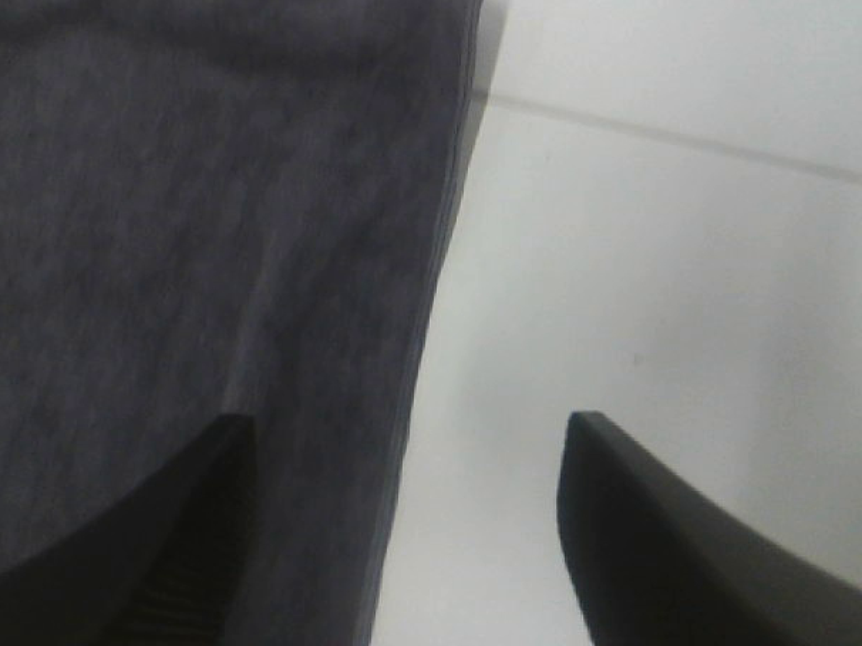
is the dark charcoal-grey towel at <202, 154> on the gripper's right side No.
